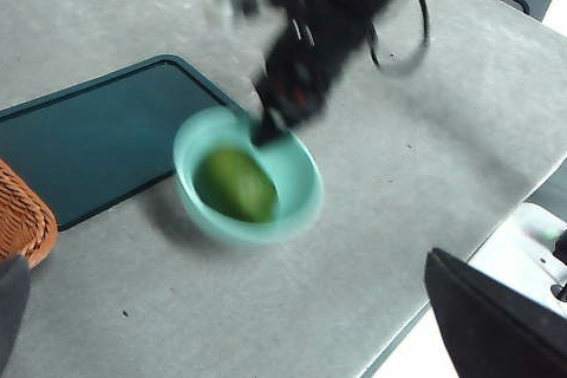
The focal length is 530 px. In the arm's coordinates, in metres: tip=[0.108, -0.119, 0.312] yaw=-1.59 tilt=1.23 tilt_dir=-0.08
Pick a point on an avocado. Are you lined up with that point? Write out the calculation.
Avocado: at (236, 186)
Going straight down, the gripper lands: below the image
Gap right in the image ~ 0.038 m
Gap up in the image ~ 0.249 m
Image right, in the arm's axes = (cos(yaw), sin(yaw)) = (cos(-1.59), sin(-1.59)) = (-0.019, -1.000)
Image up, in the arm's axes = (-sin(yaw), cos(yaw)) = (1.000, -0.019)
Move = gap right * image right + gap up * image up = 0.038 * (-0.019, -1.000) + 0.249 * (1.000, -0.019) = (0.248, -0.043) m
Goal = tip + move = (0.108, -0.119) + (0.248, -0.043) = (0.356, -0.162) m
Distance to move = sqrt(0.248**2 + (-0.043)**2) = 0.252 m
Lined up (within 0.02 m)? 0.252 >= 0.02, so no
